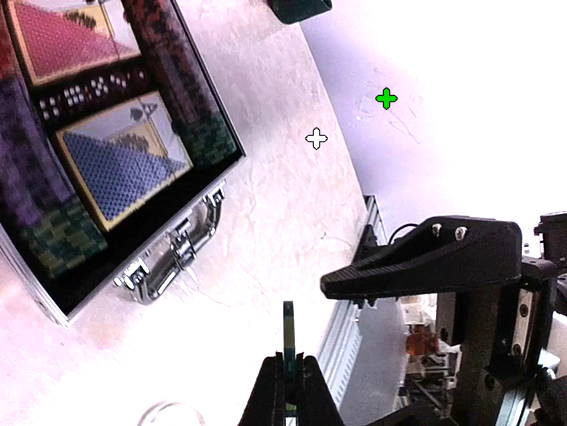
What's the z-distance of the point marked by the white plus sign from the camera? 50.9 centimeters.
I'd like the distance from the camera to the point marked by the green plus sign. 61.9 centimeters.
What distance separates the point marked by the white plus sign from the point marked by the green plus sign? 23.3 centimeters.
